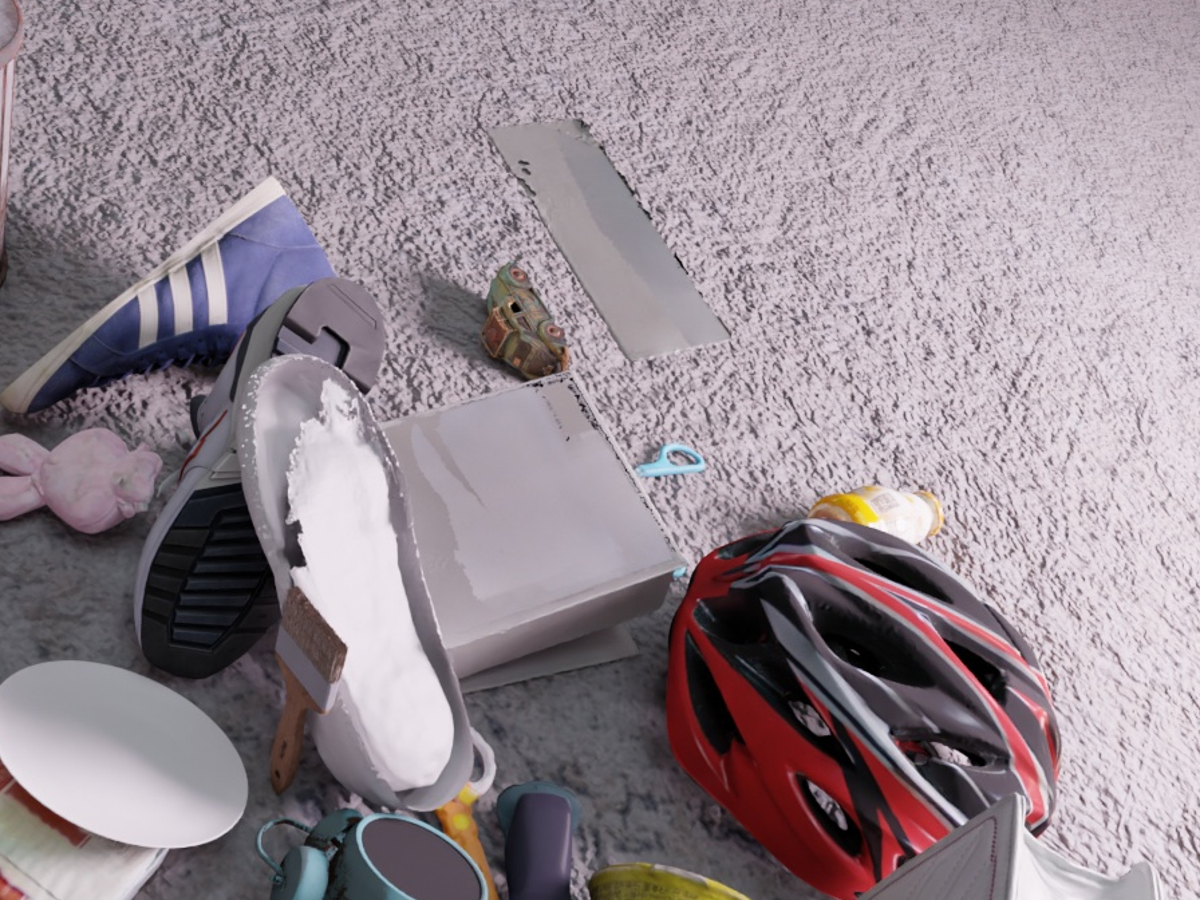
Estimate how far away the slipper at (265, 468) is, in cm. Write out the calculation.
Edge pixels: (279, 355), (425, 810)
Real span across the view: about 25.3 cm
Span in the image = sqrt((425 - 279)^2 + (810 - 355)^2) = 478 px
Focal length: about 1230 px
Depth = focal length * real span / span in the image = 1230 * 25.3 / 478 = 65.1 cm
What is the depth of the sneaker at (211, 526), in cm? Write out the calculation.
Edge pixels: (332, 278), (168, 673)
Real span across the view: about 25.5 cm
Span in the image = sqrt((332 - 168)^2 + (673 - 278)^2) = 428 px
Depth = focal length * real span / span in the image = 1230 * 25.5 / 428 = 73.3 cm
